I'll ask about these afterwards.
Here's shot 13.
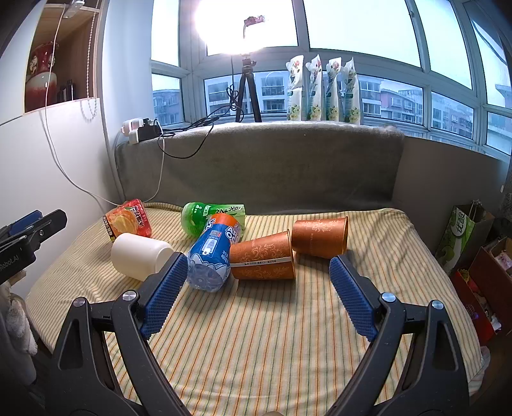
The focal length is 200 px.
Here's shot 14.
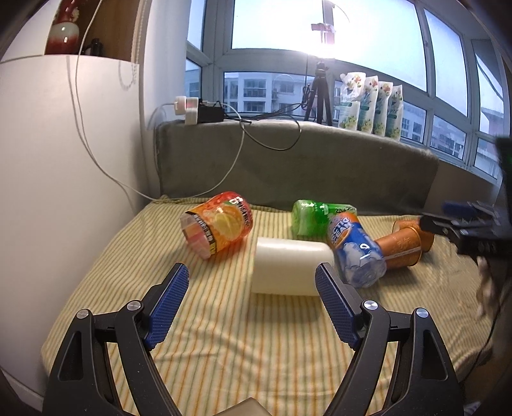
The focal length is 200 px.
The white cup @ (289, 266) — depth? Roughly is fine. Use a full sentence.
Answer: From the lens, the white cup @ (289, 266) is about 21 centimetres away.
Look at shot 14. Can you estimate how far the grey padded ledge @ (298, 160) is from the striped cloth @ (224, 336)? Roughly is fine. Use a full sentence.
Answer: Measured in 3D, the distance from the striped cloth @ (224, 336) to the grey padded ledge @ (298, 160) is 39 centimetres.
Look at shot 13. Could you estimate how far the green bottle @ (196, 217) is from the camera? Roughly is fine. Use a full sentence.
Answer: Judging by eye, the green bottle @ (196, 217) is 35 centimetres from the camera.
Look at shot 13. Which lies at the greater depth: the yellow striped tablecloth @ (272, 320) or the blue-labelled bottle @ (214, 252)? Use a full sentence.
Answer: Between the yellow striped tablecloth @ (272, 320) and the blue-labelled bottle @ (214, 252), the more distant from the lens is the blue-labelled bottle.
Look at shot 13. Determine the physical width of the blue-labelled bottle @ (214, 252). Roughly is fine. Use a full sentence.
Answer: To fit around the blue-labelled bottle @ (214, 252), the fingers should spread 5 centimetres.
